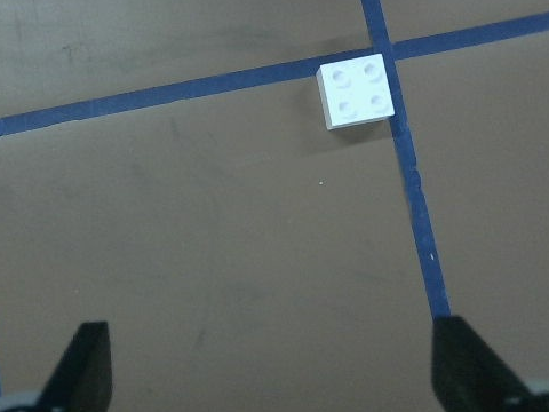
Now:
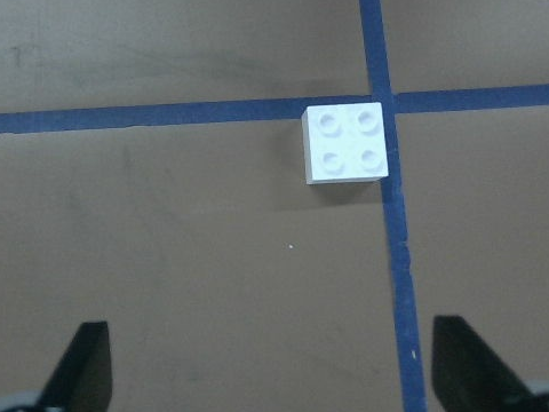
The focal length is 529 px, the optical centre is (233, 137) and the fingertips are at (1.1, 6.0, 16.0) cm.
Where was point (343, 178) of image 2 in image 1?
[357, 121]
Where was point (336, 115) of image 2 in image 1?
[345, 69]
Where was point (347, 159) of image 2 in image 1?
[358, 105]
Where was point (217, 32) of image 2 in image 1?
[235, 11]
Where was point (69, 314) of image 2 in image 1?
[149, 259]
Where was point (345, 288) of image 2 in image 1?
[370, 211]
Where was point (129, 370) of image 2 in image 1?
[204, 295]
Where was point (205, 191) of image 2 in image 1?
[243, 147]
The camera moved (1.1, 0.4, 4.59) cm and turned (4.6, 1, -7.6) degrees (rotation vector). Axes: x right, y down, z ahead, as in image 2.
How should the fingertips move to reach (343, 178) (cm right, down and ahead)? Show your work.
Match in image 1: (357, 121)
Lens distortion: small
Without the rotation = (357, 121) rotated by (-4.6, -1, 7.6) degrees = (346, 179)
Parallax in x = 346 - 343 = 3 px, too small to triangulate
Depth ≈ 22.0 cm
Right of the camera = (x - centre x) × depth / focal length = (343 - 233) × 22.0 / 529 = 4.6 cm
Down from the camera = (y - centre y) × depth / focal length = (178 - 137) × 22.0 / 529 = 1.7 cm
From the fingertips = (right, down, depth) - fingertips = (4.6, 1.7, 22.0) - (1.1, 6.0, 16.0) = (3.5, -4.3, 6.0) cm
Between the fingers? no
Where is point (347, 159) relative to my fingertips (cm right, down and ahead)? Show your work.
Match in image 1: (358, 105)
Lens distortion: small
Without the rotation = (358, 105) rotated by (-4.6, -1, 7.6) degrees = (349, 164)
Parallax in y = 164 - 159 = 5 px, too small to triangulate
Depth ≈ 22.1 cm
Right of the camera = (x - centre x) × depth / focal length = (347 - 233) × 22.1 / 529 = 4.8 cm
Down from the camera = (y - centre y) × depth / focal length = (159 - 137) × 22.1 / 529 = 0.9 cm
From the fingertips = (right, down, depth) - fingertips = (4.8, 0.9, 22.1) - (1.1, 6.0, 16.0) = (3.7, -5.1, 6.1) cm
Between the fingers? no
